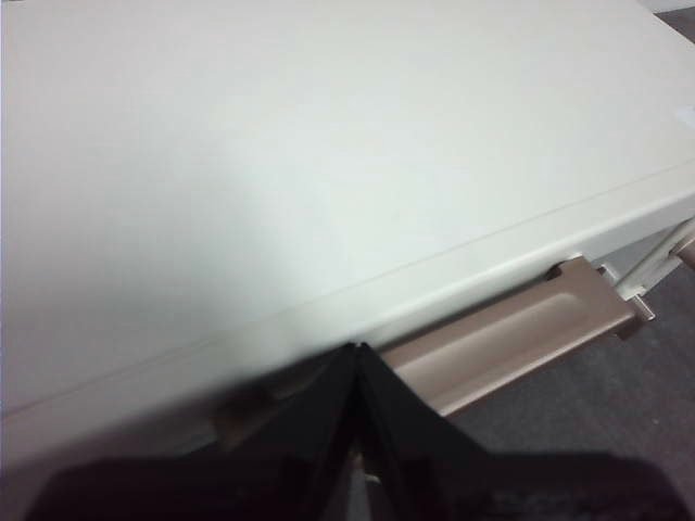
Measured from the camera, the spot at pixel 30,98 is 16 centimetres away.
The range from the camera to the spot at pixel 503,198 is 16 centimetres.
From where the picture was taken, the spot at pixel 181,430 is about 12 centimetres away.
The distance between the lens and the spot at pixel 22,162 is 15 centimetres.
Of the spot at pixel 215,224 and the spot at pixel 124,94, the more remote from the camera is the spot at pixel 124,94.
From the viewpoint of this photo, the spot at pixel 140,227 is 14 centimetres away.
